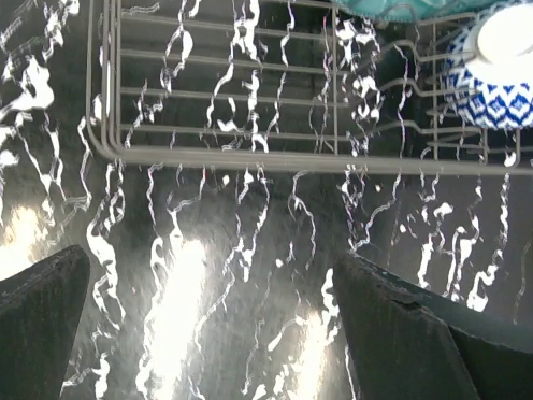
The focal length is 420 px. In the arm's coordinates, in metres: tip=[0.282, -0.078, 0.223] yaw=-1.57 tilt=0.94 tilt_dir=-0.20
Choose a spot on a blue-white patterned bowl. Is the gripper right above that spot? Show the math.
Blue-white patterned bowl: at (501, 69)
Spot straight below the gripper: (149, 237)
Error right in the picture ≈ 0.267 m
Error up in the picture ≈ 0.138 m
Picture right, in the arm's axes = (cos(yaw), sin(yaw)) = (cos(-1.57), sin(-1.57)) = (0.001, -1.000)
Picture up, in the arm's axes = (-sin(yaw), cos(yaw)) = (1.000, 0.001)
Move = error right × picture right + error up × picture up = 0.267 × (0.001, -1.000) + 0.138 × (1.000, 0.001) = (0.138, -0.267) m
Goal = tip + move = (0.282, -0.078) + (0.138, -0.267) = (0.420, -0.345) m
Length of the move = √(0.138² + (-0.267)²) = 0.301 m
Lined up (within 0.02 m)? 0.301 ≥ 0.02, so no
